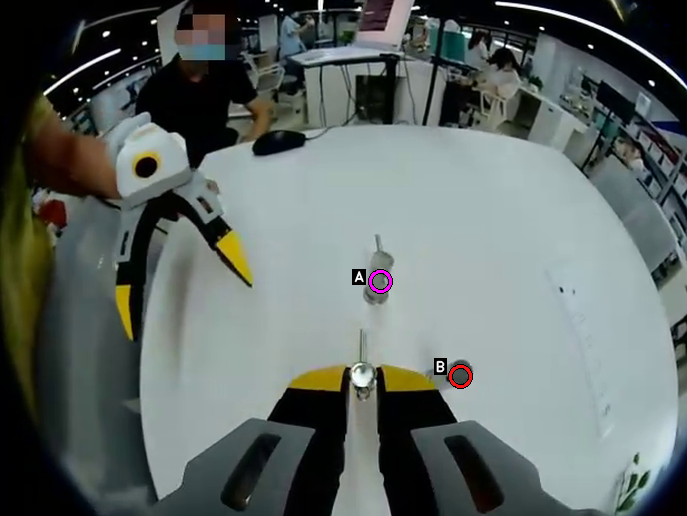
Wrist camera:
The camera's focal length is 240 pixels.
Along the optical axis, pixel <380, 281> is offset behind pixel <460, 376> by sixty-nine millimetres.
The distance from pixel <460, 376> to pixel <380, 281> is one hundred five millimetres.
